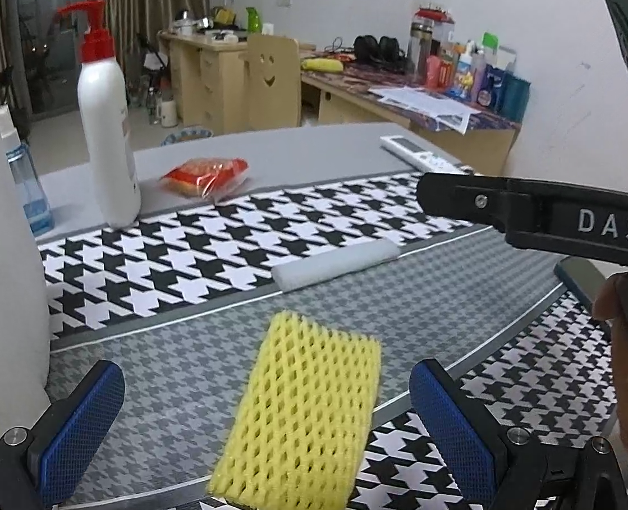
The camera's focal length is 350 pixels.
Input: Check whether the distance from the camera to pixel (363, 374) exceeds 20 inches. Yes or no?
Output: no
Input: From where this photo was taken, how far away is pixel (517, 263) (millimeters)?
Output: ~312 millimeters
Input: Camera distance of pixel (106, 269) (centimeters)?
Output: ~23.3 centimeters
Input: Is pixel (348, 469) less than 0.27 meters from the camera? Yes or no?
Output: yes
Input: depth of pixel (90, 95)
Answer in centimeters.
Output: ~19.3 centimeters
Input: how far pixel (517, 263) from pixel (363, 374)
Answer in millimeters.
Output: ~229 millimeters
